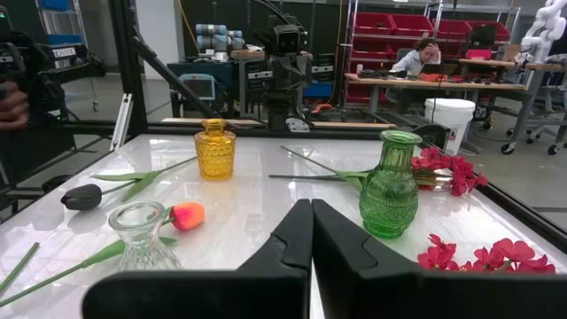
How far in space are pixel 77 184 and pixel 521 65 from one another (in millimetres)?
3924

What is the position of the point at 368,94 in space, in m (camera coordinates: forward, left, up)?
(3.970, -1.172, 0.927)

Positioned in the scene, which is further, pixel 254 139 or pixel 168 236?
pixel 254 139

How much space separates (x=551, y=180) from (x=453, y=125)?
0.993 metres

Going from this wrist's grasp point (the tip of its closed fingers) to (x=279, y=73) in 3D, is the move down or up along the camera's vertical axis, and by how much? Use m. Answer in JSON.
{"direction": "up", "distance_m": 0.188}

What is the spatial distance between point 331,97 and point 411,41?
1.362m

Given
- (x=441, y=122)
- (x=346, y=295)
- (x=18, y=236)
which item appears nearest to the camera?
(x=346, y=295)

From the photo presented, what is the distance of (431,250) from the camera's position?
1.011 ft

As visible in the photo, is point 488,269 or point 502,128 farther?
point 502,128

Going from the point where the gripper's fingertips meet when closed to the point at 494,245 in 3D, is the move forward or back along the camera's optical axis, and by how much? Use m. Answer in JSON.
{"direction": "forward", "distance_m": 0.168}

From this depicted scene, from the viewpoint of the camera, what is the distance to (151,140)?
692 mm

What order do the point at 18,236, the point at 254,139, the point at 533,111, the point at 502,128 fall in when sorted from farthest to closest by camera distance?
the point at 502,128 > the point at 533,111 > the point at 254,139 > the point at 18,236

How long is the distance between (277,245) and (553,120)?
4427 mm

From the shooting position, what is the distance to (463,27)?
13.575 ft

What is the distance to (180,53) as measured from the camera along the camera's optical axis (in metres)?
4.703

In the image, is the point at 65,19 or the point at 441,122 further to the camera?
the point at 65,19

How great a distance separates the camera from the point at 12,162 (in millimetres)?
2135

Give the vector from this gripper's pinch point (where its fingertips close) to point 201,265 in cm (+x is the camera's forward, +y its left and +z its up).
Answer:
(20.5, 10.3, -9.7)

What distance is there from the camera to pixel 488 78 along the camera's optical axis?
3.360 metres

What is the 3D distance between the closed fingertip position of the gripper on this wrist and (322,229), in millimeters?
28

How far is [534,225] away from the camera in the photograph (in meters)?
0.398

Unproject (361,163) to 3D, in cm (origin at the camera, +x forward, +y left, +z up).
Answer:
(60.9, -16.4, -0.6)

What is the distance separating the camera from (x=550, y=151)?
10.658 ft

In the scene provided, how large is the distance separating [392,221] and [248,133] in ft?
1.561

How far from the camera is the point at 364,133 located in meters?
0.769

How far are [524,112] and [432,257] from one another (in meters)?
3.826

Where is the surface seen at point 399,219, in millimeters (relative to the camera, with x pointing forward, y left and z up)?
(349, -140, -72)
